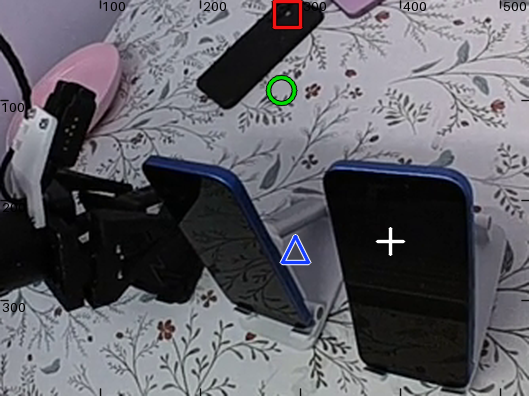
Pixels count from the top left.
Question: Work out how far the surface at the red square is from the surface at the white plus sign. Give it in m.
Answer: 0.379 metres

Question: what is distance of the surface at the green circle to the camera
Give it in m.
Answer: 0.512 metres

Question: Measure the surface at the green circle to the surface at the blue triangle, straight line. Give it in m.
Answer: 0.173 metres

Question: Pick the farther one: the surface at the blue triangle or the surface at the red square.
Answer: the surface at the red square

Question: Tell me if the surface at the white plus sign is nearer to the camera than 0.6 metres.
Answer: yes

